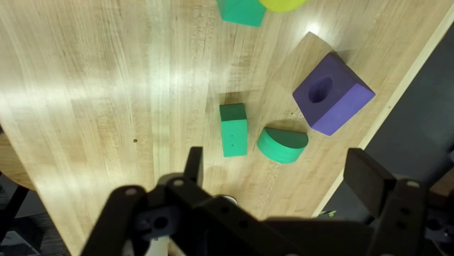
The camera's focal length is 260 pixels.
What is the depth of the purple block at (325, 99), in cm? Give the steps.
True span ≈ 7.8 cm
Opposite edges: (306, 119), (353, 72)
Span in the image = √((353 - 306)² + (119 - 72)²) = 66 px
Distance = focal length × true span / span in the image = 260 × 7.8 / 66 = 30.7 cm
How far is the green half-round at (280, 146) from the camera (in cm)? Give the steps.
True span ≈ 7.4 cm
Opposite edges: (257, 143), (303, 149)
Span in the image = √((303 - 257)² + (149 - 143)²) = 46 px
Distance = focal length × true span / span in the image = 260 × 7.4 / 46 = 41.8 cm
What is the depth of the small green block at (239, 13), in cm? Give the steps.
True span ≈ 3.9 cm
Opposite edges: (220, 13), (264, 13)
Span in the image = 264 - 220 = 44 px
Distance = focal length × true span / span in the image = 260 × 3.9 / 44 = 23.0 cm
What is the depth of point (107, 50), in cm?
31.1
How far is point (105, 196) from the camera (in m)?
0.491
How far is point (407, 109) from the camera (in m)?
1.810
